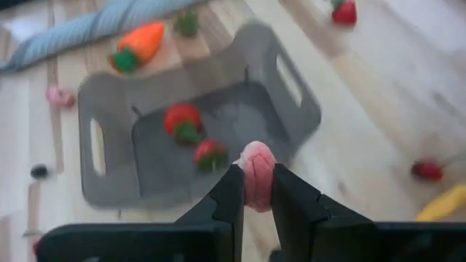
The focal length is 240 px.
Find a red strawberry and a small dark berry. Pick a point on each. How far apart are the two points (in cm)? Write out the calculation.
Red strawberry: at (344, 14), depth ≈ 31.4 cm
Small dark berry: at (39, 172), depth ≈ 27.0 cm
Offset across the image ≈ 42.4 cm
Depth offset = 31.4 - 27.0 = 4.4 cm
Straight-line distance = √(offset across the image² + depth offset²) = √(42.4² + 4.4²) = 42.6 cm
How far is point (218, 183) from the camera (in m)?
0.084
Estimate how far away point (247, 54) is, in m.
0.274
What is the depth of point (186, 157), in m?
0.267
